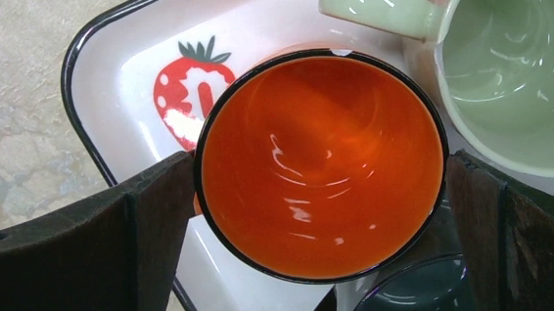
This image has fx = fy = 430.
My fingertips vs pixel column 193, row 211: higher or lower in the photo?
Higher
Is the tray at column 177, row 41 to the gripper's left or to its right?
Left!
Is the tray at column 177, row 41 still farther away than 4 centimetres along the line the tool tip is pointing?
yes
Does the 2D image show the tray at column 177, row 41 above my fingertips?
Yes
